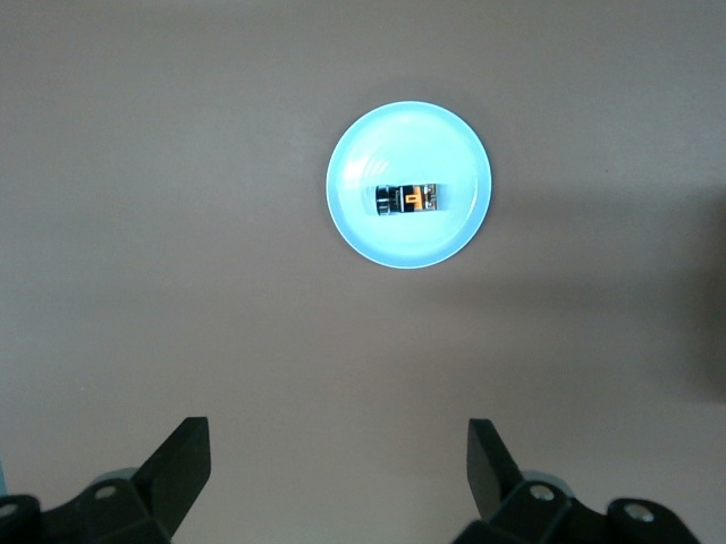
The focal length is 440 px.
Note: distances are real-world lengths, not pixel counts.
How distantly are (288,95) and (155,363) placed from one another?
15.60 inches

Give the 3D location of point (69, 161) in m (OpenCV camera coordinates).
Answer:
(-0.380, -0.148, 0.557)

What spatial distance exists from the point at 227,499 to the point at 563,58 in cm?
71.3

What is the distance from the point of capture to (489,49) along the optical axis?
472mm

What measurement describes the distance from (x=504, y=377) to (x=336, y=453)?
9.71 inches

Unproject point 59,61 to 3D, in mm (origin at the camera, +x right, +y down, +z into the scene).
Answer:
(-375, -263, 532)

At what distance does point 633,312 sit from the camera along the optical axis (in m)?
0.509

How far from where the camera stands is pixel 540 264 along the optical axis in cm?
51.1

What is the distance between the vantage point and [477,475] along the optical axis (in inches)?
5.44

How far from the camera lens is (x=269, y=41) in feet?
1.634

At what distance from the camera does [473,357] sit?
1.786 feet

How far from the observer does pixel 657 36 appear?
450mm

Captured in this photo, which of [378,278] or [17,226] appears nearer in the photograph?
[378,278]

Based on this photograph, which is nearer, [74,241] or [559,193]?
[559,193]

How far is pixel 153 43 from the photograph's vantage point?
514mm

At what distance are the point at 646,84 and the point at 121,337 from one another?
2.320 ft

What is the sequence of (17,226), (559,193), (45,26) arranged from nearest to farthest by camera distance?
(559,193) → (45,26) → (17,226)
